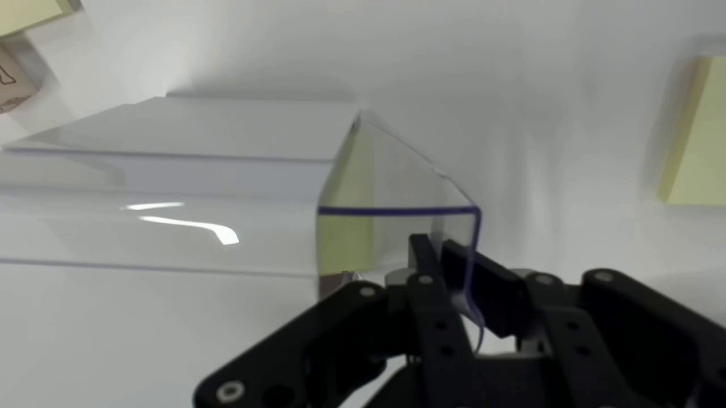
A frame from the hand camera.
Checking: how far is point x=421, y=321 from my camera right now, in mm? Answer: 100mm
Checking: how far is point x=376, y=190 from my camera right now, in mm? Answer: 240mm
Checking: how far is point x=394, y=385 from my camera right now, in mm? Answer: 89mm
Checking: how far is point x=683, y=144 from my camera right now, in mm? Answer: 213mm
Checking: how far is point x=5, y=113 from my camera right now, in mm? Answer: 245mm
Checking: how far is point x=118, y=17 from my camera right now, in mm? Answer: 217mm
